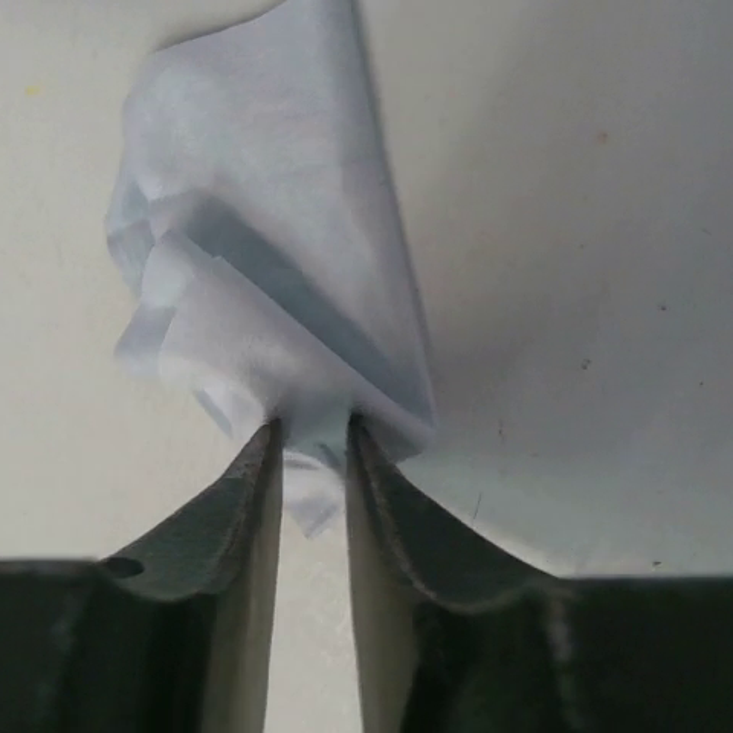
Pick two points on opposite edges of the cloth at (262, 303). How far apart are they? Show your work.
Physical size ≈ 11.6 cm
Edge pixels: (204, 38), (313, 531)
Size in pixels = √((313 − 204)² + (531 − 38)²) = 505 px
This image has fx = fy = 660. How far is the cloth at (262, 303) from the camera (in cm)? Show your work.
Distance = focal length × physical size / size in pixels = 660 × 11.6 / 505 = 15.2 cm
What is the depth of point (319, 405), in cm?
14.4
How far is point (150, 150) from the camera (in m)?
0.15
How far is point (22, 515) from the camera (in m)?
0.23
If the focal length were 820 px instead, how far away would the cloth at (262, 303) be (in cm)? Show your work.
Distance = focal length × physical size / size in pixels = 820 × 11.6 / 505 = 18.8 cm
